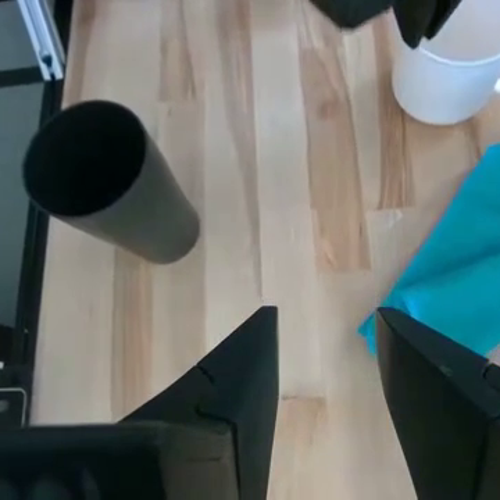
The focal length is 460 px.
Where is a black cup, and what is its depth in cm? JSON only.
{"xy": [97, 178], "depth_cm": 31.6}
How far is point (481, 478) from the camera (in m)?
0.063
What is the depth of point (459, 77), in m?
0.318
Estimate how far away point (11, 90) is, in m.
1.443
